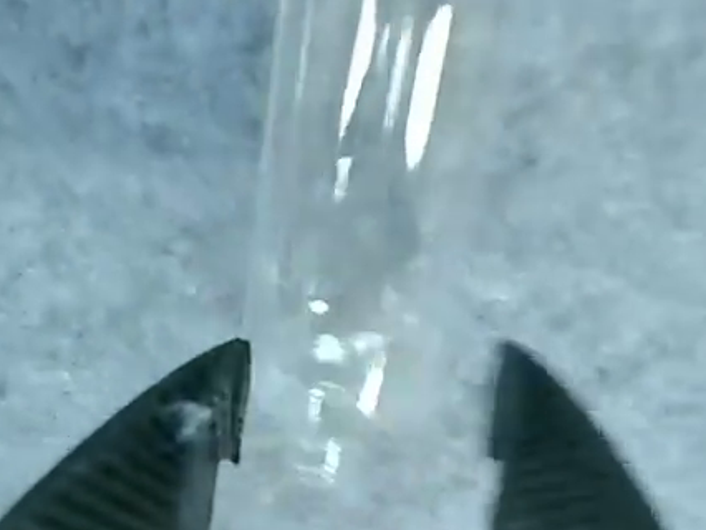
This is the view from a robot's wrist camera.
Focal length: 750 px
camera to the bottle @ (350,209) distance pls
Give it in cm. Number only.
16.6
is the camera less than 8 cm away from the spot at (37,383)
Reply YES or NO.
NO
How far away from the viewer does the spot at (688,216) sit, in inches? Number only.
6.5
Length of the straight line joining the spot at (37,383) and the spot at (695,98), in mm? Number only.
168
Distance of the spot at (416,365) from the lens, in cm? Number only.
18.6
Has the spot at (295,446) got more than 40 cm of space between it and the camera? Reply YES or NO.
NO
